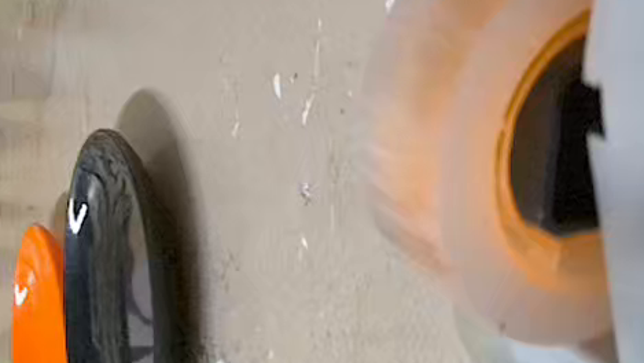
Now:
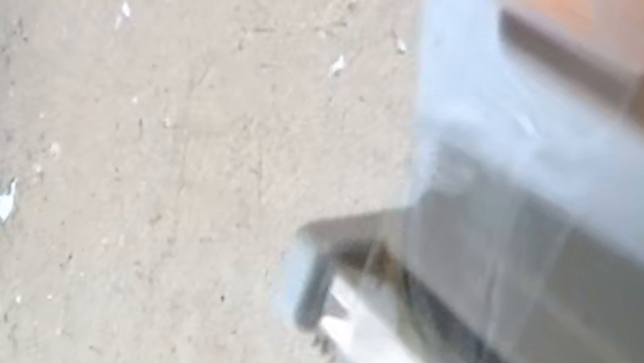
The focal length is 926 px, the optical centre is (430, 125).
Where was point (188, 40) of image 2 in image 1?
[352, 266]
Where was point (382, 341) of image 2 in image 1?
out of view
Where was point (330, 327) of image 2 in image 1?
out of view
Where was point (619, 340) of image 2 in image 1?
out of view
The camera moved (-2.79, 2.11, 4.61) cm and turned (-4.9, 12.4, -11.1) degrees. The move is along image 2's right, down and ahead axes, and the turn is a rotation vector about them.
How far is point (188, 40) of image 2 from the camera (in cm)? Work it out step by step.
In image 1: (352, 266)
Lens distortion: small, but non-square pixels can throw off triangulation
Depth by eye ≈ 19.7 cm
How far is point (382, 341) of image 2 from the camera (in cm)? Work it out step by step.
In image 1: out of view, so can't triangulate
Depth by eye ≈ 8.9 cm
